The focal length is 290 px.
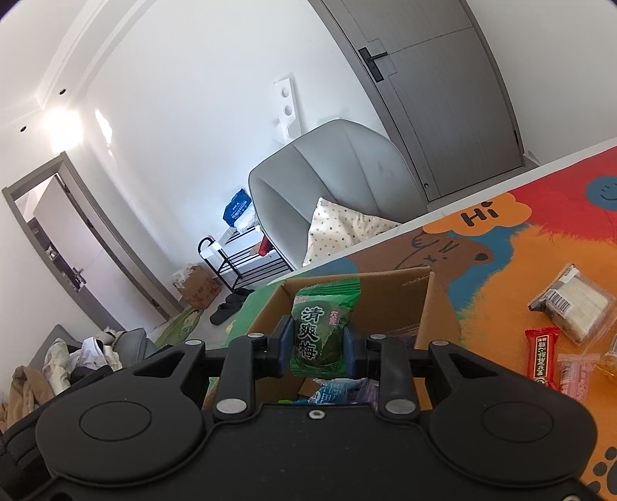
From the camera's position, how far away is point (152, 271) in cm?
245.1

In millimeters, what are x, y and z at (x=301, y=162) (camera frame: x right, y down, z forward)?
(-46, -278, 840)

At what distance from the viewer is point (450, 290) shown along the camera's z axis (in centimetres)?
29.3

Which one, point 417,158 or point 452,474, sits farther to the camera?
point 417,158

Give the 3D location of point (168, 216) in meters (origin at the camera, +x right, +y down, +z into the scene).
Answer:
(-1.278, -0.325, 2.244)

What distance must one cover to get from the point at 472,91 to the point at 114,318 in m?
3.924

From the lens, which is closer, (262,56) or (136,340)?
(136,340)

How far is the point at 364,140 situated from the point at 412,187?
19.7cm

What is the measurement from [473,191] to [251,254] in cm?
168.1

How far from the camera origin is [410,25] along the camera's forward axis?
120.8 centimetres

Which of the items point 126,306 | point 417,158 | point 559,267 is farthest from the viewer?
point 126,306

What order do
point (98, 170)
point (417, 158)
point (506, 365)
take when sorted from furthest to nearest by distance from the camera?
point (98, 170) > point (417, 158) > point (506, 365)

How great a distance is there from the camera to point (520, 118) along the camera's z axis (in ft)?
4.277

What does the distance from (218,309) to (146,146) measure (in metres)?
1.422

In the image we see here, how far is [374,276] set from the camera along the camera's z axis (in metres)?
0.224

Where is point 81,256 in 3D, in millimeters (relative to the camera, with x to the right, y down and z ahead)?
(-2460, 27, 2275)

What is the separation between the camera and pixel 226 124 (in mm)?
1731

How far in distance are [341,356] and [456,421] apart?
71mm

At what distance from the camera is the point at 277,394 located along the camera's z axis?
24.8 centimetres

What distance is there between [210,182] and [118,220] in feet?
3.532

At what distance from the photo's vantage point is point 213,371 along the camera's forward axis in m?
0.086

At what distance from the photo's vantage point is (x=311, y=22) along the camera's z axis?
128.7 centimetres
